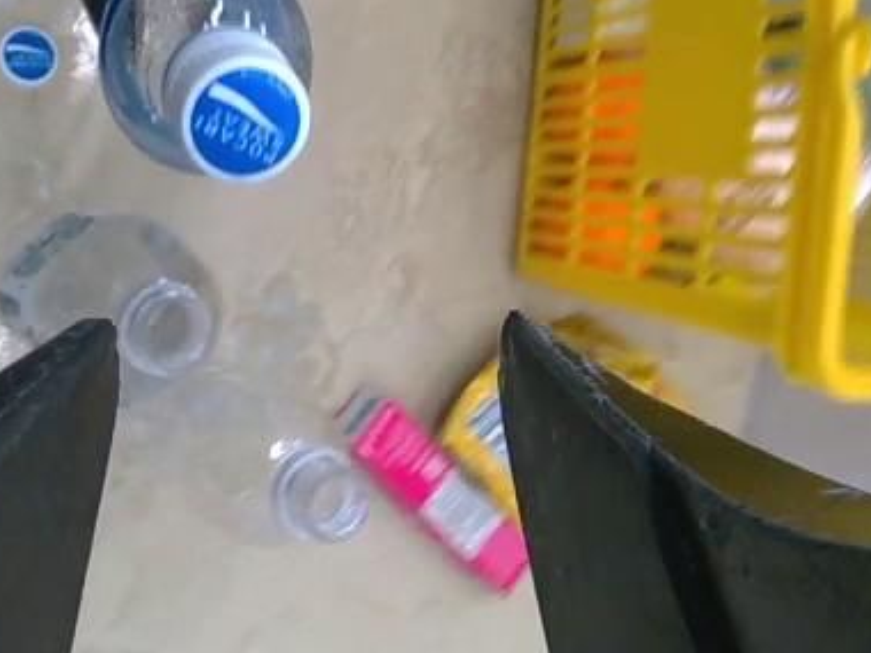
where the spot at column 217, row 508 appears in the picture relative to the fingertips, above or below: below
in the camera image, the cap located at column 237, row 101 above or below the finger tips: above
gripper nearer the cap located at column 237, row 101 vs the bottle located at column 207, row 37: the cap
